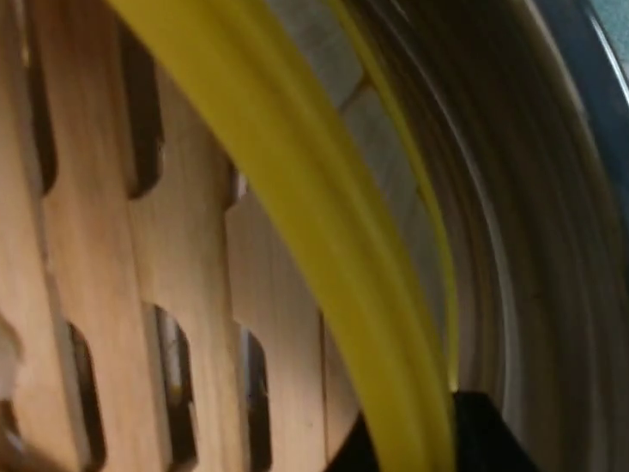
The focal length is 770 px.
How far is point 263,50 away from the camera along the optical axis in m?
0.064

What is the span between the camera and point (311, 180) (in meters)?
0.067

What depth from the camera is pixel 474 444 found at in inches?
3.73

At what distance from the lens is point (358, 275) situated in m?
0.070

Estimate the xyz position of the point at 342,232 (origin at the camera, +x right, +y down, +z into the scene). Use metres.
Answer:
(0.003, 0.000, 0.069)

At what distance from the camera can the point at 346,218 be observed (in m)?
0.069

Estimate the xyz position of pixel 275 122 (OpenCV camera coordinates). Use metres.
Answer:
(-0.003, -0.009, 0.065)

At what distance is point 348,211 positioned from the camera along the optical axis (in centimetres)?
6.9

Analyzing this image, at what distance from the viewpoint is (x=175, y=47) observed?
0.063 m

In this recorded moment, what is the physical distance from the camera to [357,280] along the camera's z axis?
0.070 metres

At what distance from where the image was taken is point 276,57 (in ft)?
0.213

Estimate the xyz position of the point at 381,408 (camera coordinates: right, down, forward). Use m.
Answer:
(0.006, 0.017, 0.075)
